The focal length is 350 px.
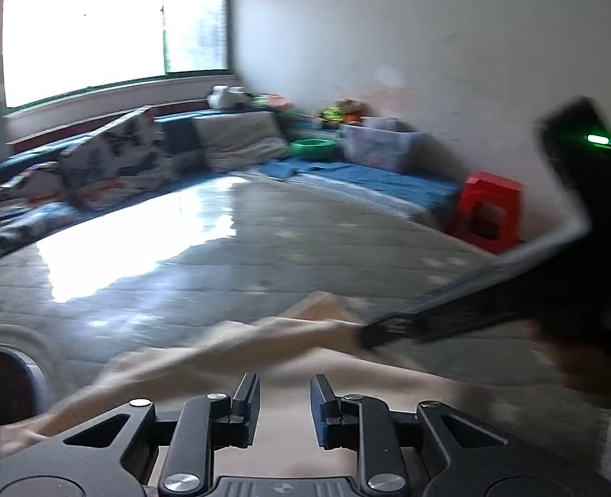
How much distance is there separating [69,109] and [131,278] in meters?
2.59

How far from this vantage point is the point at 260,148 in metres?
2.29

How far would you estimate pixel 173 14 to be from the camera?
2.50 metres

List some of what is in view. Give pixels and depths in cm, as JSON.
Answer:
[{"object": "quilted table", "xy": [236, 258], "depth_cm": 38.3}]

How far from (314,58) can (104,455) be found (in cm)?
286.5

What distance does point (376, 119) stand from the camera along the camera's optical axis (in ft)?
6.65

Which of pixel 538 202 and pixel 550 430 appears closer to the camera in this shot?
pixel 550 430

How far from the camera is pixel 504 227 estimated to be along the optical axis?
156.7cm

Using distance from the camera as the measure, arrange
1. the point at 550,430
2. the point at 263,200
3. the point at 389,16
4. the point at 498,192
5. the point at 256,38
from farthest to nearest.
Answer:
the point at 256,38 → the point at 389,16 → the point at 498,192 → the point at 263,200 → the point at 550,430

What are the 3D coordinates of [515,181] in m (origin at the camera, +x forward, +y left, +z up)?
(1.608, -1.113, 0.388)

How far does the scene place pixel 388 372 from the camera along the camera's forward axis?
8.29 inches

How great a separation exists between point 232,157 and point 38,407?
2146mm

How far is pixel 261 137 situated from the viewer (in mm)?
2361

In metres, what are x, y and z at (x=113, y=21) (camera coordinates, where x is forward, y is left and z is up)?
(2.149, 1.514, 1.959)

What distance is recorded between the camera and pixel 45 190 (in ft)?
4.83

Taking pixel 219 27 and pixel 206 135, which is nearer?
pixel 206 135

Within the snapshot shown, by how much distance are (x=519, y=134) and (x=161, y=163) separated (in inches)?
81.73

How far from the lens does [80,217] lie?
149.1 centimetres
